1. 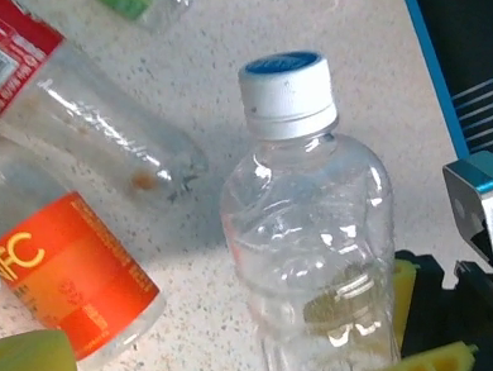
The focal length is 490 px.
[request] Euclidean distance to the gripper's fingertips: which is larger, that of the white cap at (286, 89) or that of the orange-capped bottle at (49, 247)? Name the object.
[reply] The orange-capped bottle
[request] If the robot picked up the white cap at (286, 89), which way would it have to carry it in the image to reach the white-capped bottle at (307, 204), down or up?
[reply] Down
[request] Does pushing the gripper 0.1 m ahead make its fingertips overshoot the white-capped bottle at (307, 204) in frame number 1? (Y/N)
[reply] Y
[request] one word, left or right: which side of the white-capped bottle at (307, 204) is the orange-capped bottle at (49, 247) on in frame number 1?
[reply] Left
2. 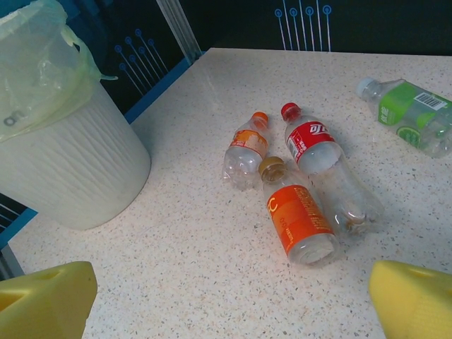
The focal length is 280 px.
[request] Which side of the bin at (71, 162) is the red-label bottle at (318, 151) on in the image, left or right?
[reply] Right
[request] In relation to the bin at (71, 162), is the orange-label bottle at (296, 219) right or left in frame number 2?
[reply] Right
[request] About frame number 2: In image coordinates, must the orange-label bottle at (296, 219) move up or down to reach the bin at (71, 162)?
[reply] Up
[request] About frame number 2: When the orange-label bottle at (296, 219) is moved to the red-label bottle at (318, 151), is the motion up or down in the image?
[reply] Up
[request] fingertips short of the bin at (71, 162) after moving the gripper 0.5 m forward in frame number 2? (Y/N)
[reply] N
